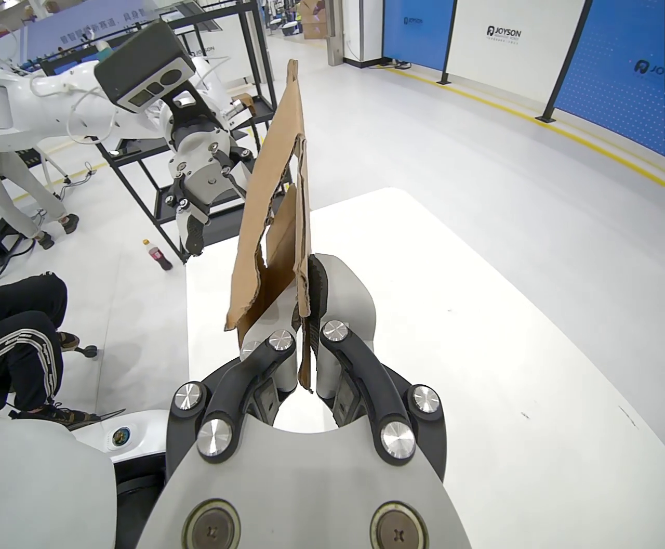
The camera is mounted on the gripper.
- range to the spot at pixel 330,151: 2.239 meters
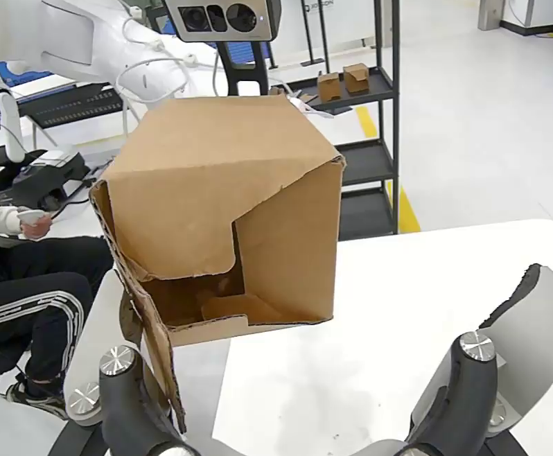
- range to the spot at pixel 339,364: 0.449 meters
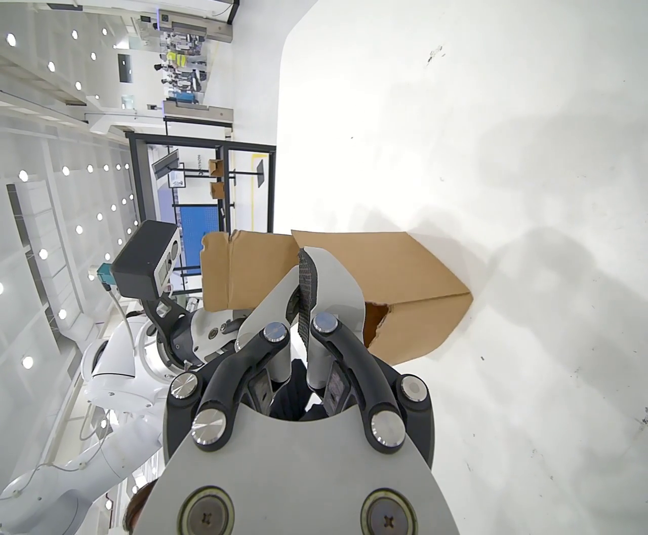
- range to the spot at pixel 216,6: 2.934 meters
